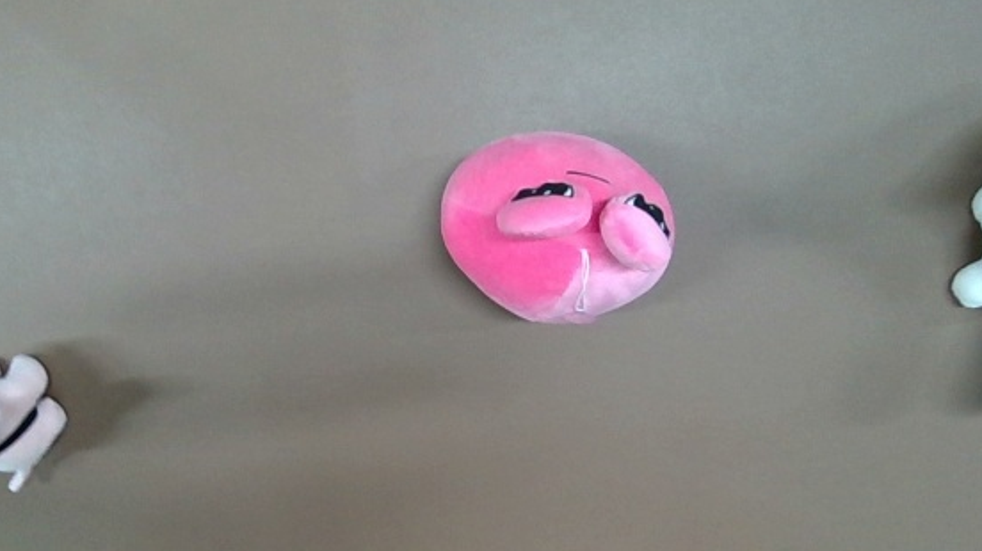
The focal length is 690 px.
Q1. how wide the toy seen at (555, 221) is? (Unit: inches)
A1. 7.4 in

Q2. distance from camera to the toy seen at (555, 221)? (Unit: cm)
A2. 45.7 cm

